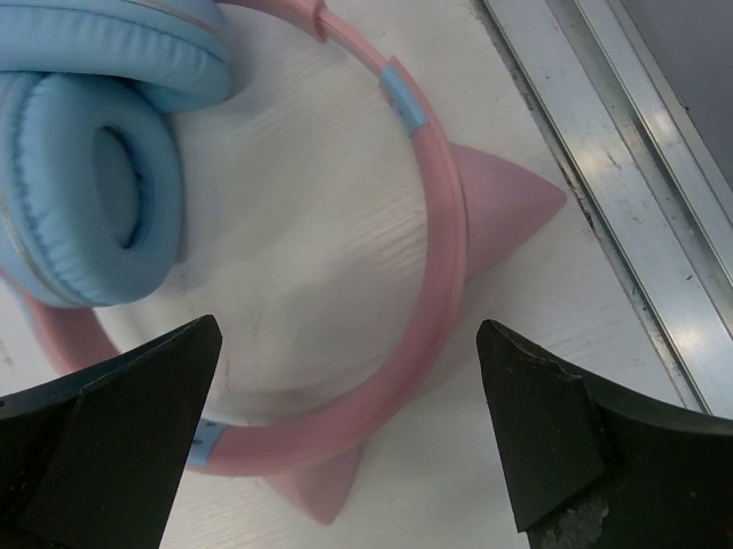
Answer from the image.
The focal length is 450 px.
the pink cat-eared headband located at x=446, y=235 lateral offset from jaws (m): right by 0.036
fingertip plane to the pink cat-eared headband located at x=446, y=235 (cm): 3.9
